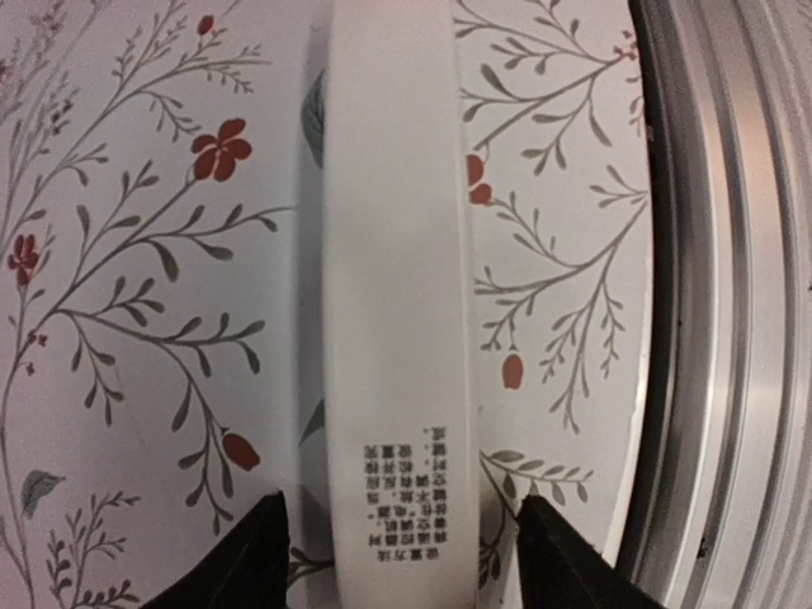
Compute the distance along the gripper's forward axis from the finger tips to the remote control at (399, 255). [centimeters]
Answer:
Roughly 1.2 centimeters.
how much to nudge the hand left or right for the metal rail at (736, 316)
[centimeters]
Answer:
Right 10.5 centimeters.
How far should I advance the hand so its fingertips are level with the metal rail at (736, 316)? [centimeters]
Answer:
Roughly 3.4 centimeters.
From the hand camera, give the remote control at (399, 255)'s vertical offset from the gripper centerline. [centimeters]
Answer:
Up 6.0 centimeters.
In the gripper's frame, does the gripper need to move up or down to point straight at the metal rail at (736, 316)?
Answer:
Up.
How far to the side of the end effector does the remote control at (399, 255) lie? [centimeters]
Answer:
Left 0.1 centimeters.
